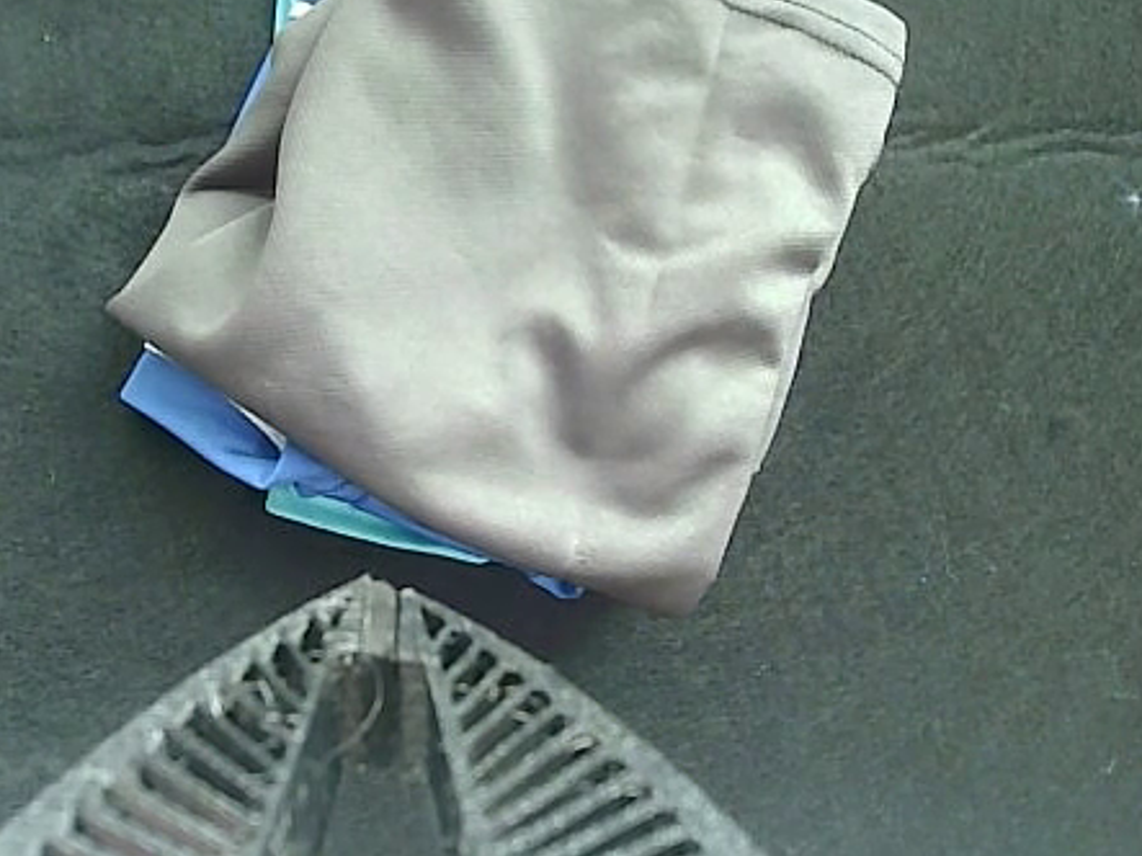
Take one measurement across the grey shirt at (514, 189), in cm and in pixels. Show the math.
Actual span: about 15.2 cm
Endpoints: (274, 58), (799, 345)
Apparent span = sqrt((799 - 274)^2 + (345 - 58)^2) = 598 px
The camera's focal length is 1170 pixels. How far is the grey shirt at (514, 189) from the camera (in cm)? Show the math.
Distance from the camera = focal length * actual span / apparent span = 1170 * 15.2 / 598 = 29.7 cm
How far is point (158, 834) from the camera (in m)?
0.090
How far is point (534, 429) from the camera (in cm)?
29.6
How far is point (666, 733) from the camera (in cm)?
35.5
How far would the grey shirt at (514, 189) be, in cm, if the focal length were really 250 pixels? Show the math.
Distance from the camera = focal length * actual span / apparent span = 250 * 15.2 / 598 = 6.4 cm
